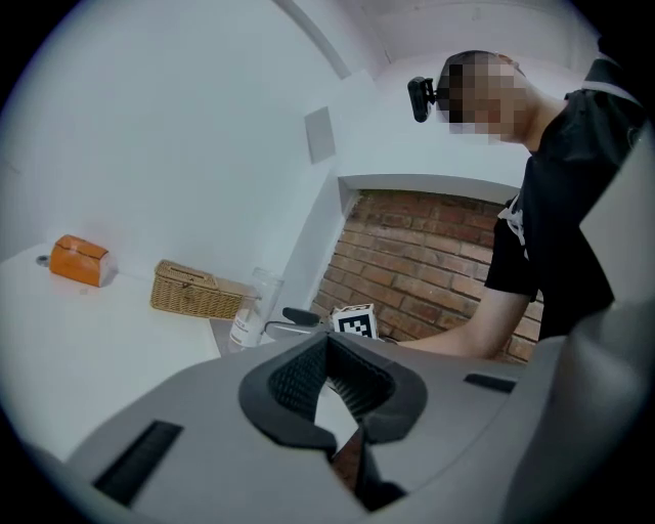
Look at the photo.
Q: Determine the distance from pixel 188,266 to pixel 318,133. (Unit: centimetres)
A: Close to 72.0 cm.
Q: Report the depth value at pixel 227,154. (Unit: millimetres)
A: It's roughly 405 mm from the lens.
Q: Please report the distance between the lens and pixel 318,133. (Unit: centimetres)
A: That's 54.9 cm.
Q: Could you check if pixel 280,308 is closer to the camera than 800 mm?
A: yes
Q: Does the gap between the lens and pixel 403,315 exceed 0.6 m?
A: no
